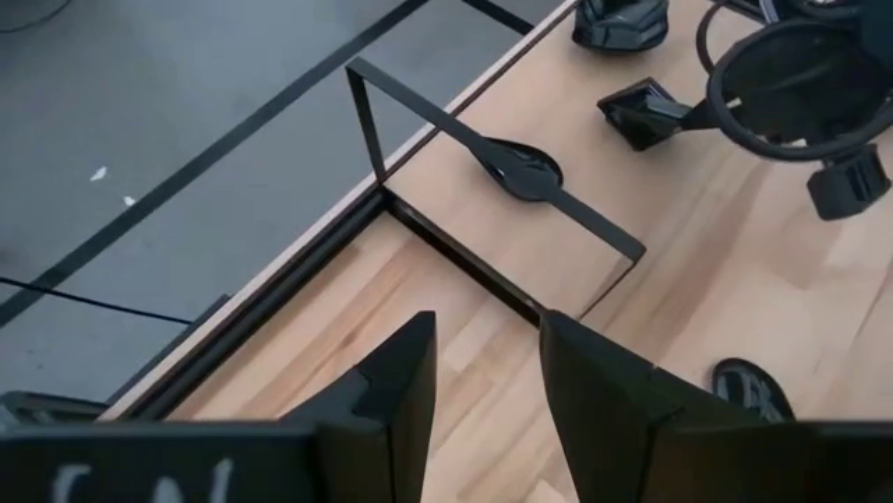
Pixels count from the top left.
Question: From fingertips to the teardrop plate @ column 519, row 166, what's the distance?
Answer: 5.6 inches.

